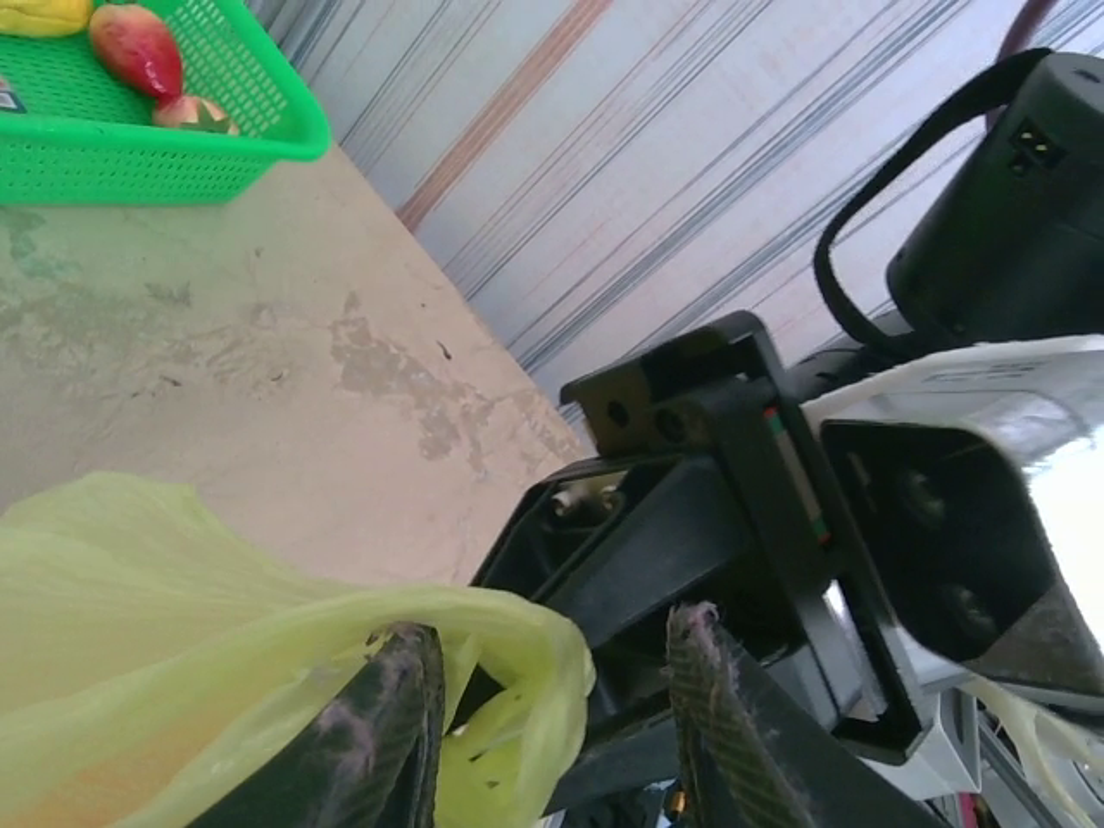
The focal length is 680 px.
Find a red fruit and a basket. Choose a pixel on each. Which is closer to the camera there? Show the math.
Red fruit: pixel (197, 112), depth ≈ 49.9 cm
Basket: pixel (81, 145), depth ≈ 36.0 cm
Comparison: 36.0 < 49.9
Answer: basket
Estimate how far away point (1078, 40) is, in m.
0.522
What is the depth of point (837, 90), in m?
0.605
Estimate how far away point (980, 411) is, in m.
0.084
